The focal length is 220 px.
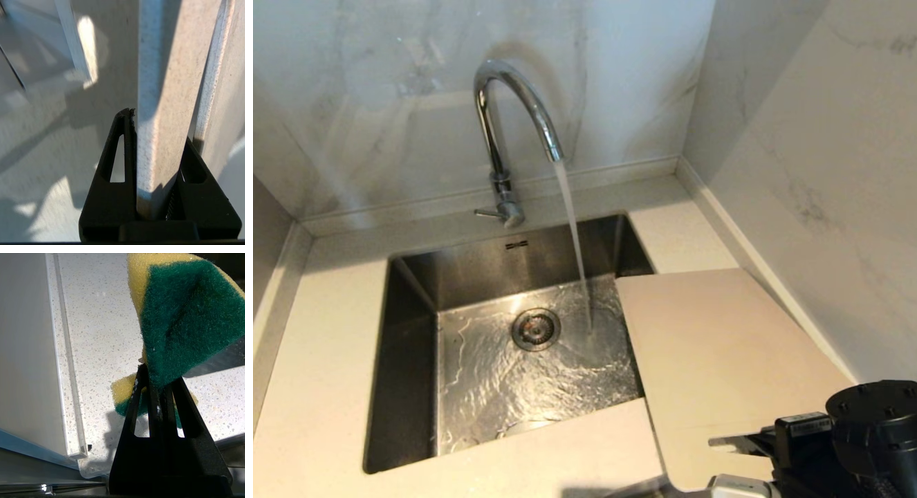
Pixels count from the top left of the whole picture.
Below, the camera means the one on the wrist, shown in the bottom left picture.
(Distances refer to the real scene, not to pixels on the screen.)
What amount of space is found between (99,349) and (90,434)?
0.451ft

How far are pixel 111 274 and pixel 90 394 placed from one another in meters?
0.258

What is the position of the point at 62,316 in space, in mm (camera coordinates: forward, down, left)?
(368, -96, 98)

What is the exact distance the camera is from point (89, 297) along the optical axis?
16.28 inches

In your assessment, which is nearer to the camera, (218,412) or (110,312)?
(218,412)

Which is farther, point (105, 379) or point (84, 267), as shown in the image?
point (84, 267)

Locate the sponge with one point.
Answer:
[188,317]

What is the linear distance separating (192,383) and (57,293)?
0.270 metres

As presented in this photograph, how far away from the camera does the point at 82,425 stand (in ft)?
1.009

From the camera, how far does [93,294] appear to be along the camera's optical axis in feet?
1.370

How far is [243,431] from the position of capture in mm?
292

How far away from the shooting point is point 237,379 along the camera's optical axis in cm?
32.7

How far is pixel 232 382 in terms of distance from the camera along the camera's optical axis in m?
0.325

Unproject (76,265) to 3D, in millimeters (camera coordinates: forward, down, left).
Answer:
(450, -220, 92)

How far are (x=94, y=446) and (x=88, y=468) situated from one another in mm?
28

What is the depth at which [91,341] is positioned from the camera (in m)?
0.371

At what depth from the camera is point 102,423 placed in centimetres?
30.9
